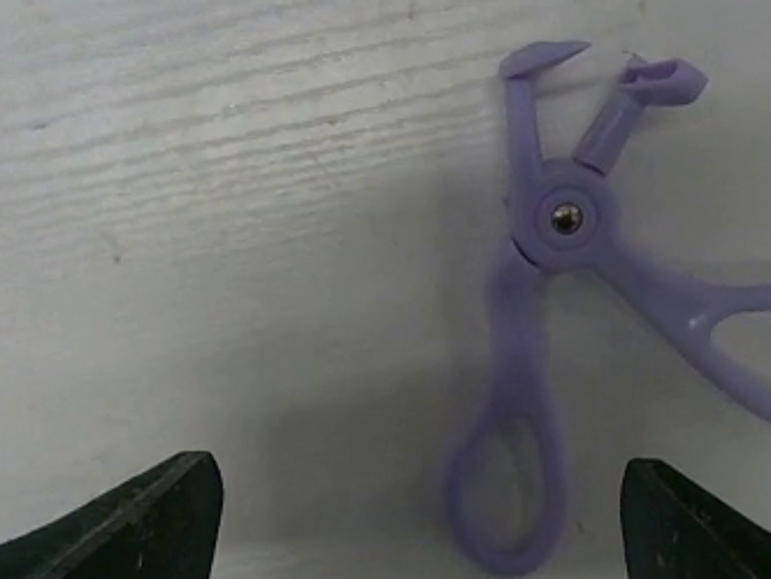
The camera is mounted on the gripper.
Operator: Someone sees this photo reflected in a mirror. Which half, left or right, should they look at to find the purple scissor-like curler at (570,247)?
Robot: left
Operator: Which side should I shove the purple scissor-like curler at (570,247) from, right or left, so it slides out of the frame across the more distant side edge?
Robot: right
